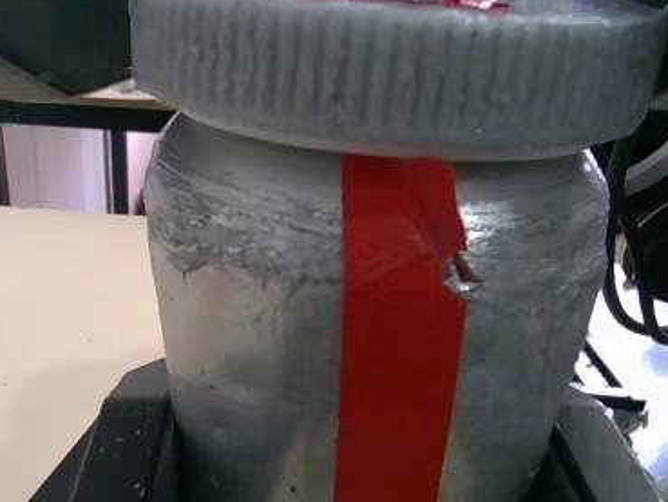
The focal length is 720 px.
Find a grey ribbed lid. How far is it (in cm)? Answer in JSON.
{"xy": [545, 75], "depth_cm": 5.5}
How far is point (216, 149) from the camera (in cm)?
6.2
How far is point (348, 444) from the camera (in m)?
0.062
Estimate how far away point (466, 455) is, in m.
0.064
